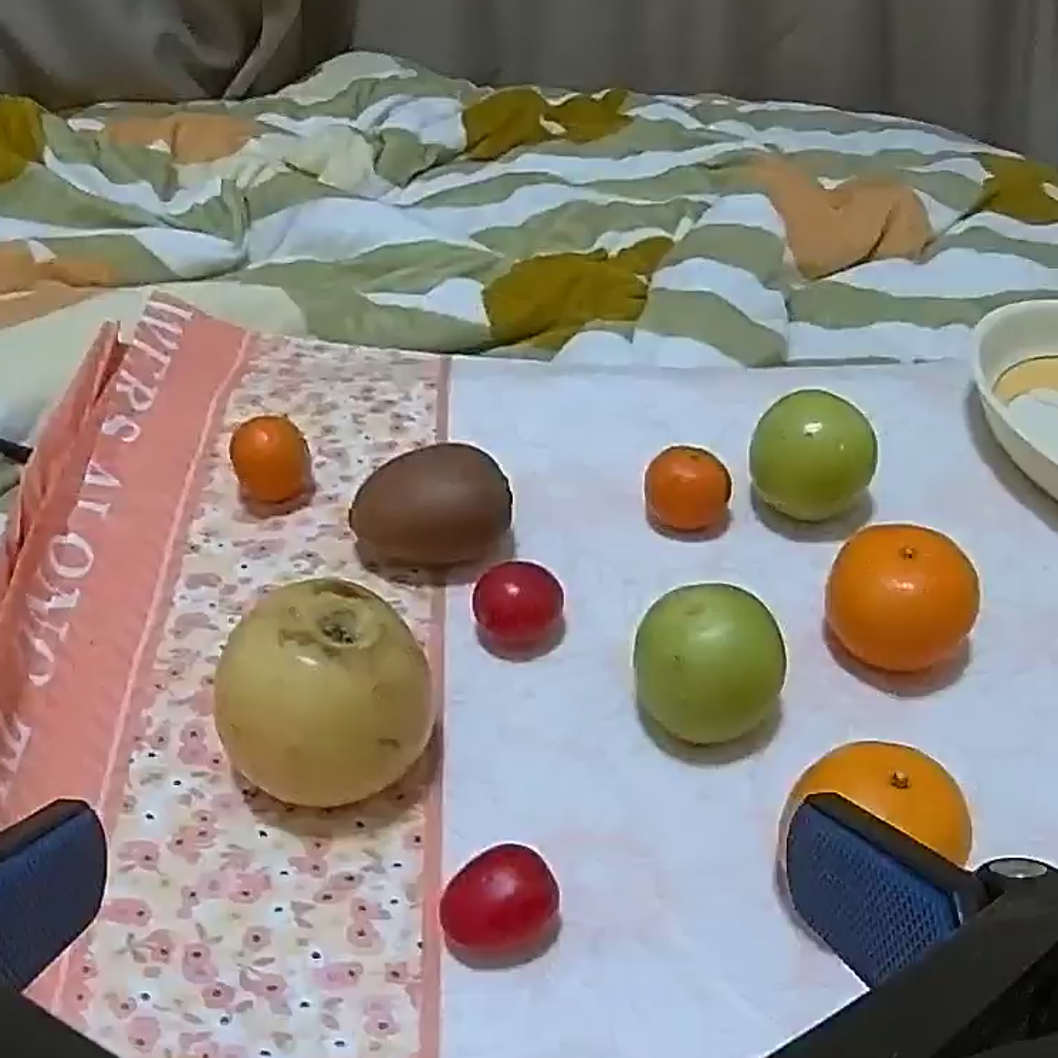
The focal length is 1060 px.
**Question:** Does the yellow pear fit in 13 cm of space side to side?
**Answer:** yep

**Question:** The brown kiwi — depth? Answer in cm. Digits only.
**Answer:** 40.5

**Question:** Find the depth of the yellow pear. Answer in cm. Digits only.
**Answer:** 31.0

